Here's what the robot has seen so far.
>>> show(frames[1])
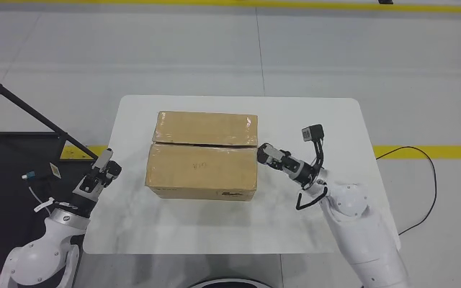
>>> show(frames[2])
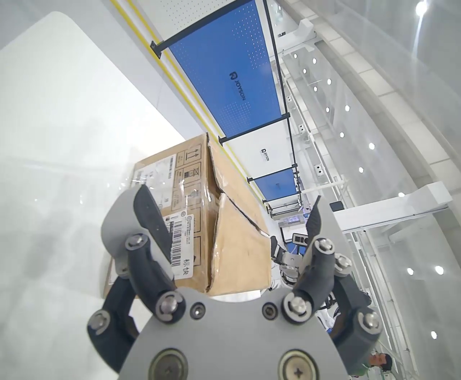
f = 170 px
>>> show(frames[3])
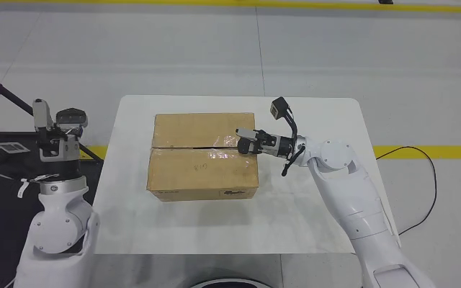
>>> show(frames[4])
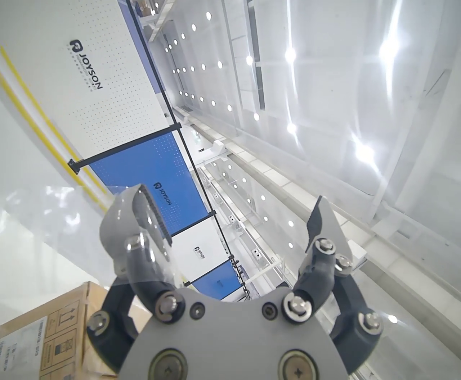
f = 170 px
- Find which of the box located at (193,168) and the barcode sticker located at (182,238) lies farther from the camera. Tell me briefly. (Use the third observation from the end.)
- That's the box.
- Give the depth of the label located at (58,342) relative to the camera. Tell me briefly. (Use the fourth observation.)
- Looks like 0.18 meters.
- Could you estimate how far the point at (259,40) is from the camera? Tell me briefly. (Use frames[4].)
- It's 5.56 meters away.
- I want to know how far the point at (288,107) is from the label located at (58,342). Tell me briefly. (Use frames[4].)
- 7.22 meters
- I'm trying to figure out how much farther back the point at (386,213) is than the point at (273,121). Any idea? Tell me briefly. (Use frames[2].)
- Around 1.72 meters deeper.
